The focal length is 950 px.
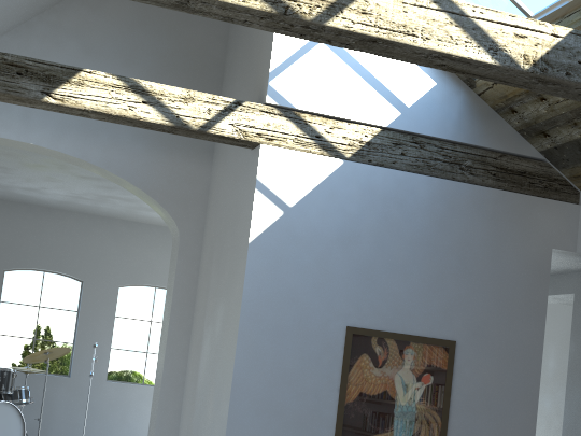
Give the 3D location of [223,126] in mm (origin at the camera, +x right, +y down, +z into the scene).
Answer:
(-397, -536, 5668)

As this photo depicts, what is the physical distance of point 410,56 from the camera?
157 inches

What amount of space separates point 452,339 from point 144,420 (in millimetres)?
6557

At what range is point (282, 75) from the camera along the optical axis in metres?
5.81

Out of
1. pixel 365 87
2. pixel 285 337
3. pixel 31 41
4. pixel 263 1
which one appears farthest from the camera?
pixel 31 41

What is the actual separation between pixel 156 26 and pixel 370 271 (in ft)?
8.14

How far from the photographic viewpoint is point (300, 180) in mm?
5765

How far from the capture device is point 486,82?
238 inches

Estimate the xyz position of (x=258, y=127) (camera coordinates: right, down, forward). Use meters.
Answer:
(-0.19, -0.54, 5.74)

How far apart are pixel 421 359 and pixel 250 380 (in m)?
1.10

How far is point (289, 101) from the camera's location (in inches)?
228

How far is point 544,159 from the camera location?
6.33 m

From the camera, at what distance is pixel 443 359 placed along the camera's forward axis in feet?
19.4

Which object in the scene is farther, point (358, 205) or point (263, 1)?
point (358, 205)

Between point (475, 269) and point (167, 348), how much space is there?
2199 millimetres

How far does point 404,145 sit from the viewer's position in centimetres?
602

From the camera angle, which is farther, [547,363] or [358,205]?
[547,363]

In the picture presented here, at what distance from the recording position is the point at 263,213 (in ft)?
18.6

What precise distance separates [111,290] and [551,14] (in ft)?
24.5

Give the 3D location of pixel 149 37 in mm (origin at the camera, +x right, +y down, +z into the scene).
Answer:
(-1011, -1285, 6899)

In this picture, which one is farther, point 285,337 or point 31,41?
point 31,41

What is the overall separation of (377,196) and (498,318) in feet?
3.66

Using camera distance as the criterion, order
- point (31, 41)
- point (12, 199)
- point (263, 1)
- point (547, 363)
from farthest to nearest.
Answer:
point (12, 199)
point (547, 363)
point (31, 41)
point (263, 1)
